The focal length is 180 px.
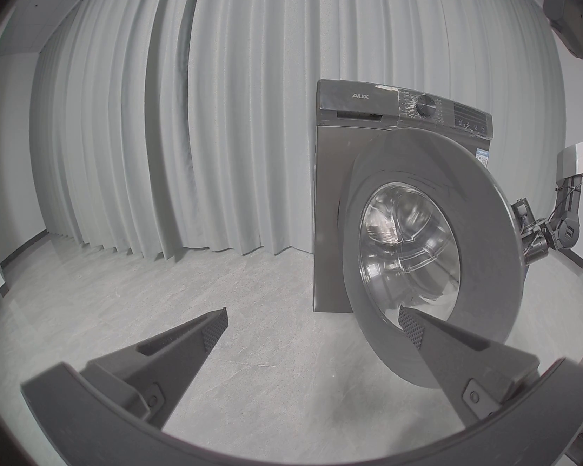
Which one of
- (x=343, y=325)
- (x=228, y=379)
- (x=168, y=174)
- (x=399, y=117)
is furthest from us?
(x=168, y=174)

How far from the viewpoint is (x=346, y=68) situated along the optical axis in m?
0.676

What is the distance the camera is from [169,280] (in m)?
0.946

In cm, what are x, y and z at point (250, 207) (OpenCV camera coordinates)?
(-25.0, -15.1, 110.6)

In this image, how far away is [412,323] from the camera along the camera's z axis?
0.082m

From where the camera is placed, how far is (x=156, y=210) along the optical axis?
93.5cm

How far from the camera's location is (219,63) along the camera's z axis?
72.3 cm

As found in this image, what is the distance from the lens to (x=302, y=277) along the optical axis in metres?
0.980

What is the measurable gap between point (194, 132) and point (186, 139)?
82mm

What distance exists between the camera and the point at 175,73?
26.65 inches

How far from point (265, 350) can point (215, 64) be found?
1401 mm

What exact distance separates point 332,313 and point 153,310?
33.20 inches

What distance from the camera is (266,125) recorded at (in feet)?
2.827

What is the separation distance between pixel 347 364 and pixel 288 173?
3.075ft

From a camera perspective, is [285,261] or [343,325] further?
[285,261]

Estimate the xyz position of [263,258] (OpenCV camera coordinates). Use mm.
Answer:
(-174, 160, 1145)

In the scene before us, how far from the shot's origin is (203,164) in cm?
95.7

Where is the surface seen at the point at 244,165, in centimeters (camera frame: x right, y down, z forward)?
(-27.2, -37.9, 99.5)

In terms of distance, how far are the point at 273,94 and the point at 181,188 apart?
2.489 feet

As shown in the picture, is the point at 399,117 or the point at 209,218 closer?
the point at 399,117

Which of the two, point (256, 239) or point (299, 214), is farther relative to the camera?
point (256, 239)

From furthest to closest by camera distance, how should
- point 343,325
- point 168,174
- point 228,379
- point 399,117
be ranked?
1. point 168,174
2. point 343,325
3. point 228,379
4. point 399,117

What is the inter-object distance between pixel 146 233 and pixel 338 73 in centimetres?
145.4
